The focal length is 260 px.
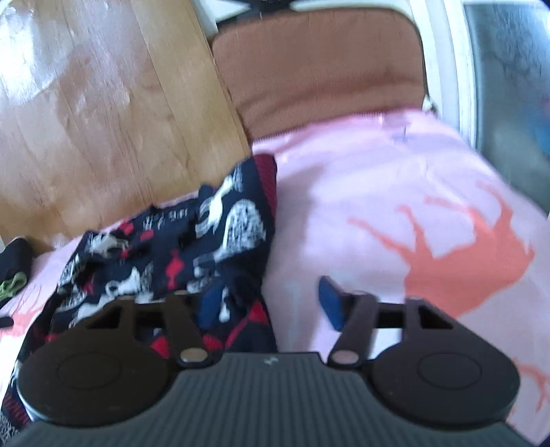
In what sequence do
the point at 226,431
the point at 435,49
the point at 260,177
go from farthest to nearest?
the point at 435,49 > the point at 260,177 > the point at 226,431

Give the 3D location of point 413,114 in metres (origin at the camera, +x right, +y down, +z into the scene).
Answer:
(0.228, -0.186, 0.358)

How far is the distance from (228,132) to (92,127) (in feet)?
0.75

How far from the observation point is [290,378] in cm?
5.0

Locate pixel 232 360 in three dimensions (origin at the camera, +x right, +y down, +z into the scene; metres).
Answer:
(-0.010, 0.032, 0.055)

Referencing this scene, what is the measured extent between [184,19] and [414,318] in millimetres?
376

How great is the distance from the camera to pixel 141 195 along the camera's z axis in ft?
1.17

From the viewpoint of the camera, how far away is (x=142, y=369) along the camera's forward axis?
48 mm

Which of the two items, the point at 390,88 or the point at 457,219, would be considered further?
the point at 390,88

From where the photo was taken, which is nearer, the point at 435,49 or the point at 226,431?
the point at 226,431

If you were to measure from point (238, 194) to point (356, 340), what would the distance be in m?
0.18

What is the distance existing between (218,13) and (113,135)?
23.1 cm

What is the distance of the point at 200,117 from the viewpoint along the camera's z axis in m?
0.30

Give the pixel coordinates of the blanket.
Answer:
(378, 179)

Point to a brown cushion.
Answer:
(320, 69)

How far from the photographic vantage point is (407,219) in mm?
200

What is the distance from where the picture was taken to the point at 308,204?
27.1 cm

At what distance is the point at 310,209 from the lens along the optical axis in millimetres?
262

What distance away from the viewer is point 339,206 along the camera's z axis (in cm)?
25.3
